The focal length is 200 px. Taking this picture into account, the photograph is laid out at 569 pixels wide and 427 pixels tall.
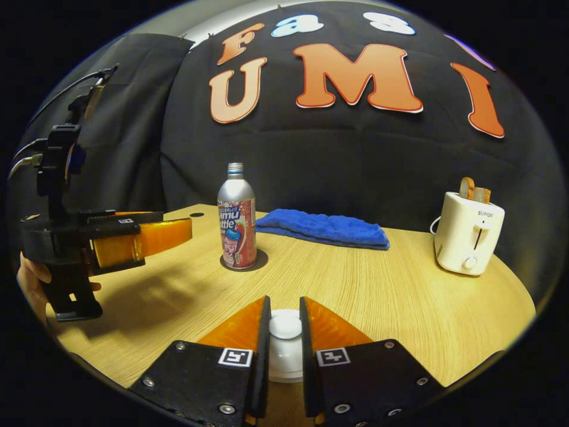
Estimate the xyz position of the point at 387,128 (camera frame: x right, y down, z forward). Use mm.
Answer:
(279, -261, 413)

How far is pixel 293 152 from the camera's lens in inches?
21.74

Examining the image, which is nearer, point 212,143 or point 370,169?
point 370,169

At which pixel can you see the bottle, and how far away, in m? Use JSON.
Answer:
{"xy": [237, 220], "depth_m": 0.296}

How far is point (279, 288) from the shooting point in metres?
0.274

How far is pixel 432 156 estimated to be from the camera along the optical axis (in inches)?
14.77

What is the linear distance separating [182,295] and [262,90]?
0.684m

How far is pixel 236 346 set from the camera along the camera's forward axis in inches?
3.08

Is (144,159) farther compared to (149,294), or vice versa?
(144,159)

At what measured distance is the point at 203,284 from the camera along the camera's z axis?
0.272 metres

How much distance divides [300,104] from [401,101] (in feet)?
0.984

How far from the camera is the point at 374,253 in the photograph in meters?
0.385

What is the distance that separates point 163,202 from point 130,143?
42.1 cm

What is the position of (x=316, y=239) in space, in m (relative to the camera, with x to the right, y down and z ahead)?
(0.078, 0.071, 0.455)

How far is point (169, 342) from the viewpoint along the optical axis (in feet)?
0.459

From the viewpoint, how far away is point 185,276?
0.288 metres

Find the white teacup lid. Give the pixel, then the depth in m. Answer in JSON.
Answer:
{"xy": [285, 327], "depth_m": 0.108}

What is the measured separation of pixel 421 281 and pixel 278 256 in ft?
0.954

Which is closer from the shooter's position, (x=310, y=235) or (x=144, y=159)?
(x=310, y=235)
